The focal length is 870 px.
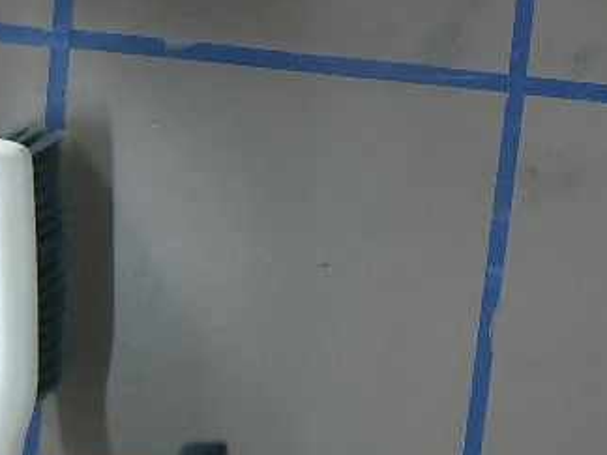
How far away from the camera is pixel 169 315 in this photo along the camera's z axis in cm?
49.6

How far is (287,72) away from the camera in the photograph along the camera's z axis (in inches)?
18.23

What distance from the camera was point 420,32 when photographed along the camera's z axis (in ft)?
1.480

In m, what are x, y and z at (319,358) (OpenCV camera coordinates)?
(0.010, 0.072, 0.491)

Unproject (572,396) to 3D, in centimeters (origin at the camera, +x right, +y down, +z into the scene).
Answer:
(14.9, 9.5, 47.9)

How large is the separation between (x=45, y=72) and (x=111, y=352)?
15.6cm

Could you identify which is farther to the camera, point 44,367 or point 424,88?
point 44,367

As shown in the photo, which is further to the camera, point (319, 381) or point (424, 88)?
point (319, 381)

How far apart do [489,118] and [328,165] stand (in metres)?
0.091

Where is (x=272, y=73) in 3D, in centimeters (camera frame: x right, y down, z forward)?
(-1.7, -8.2, 46.4)

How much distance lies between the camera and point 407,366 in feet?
1.596

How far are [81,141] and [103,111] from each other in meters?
0.020

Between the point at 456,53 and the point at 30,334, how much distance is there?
256 millimetres

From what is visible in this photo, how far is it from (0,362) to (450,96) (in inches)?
10.20

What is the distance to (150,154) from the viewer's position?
0.480m

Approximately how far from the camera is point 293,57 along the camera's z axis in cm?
46.1

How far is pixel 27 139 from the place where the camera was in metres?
0.480

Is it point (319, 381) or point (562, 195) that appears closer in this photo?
point (562, 195)

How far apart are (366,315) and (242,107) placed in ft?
0.432

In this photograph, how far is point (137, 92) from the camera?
0.474 metres

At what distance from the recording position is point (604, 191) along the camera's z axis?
456 millimetres
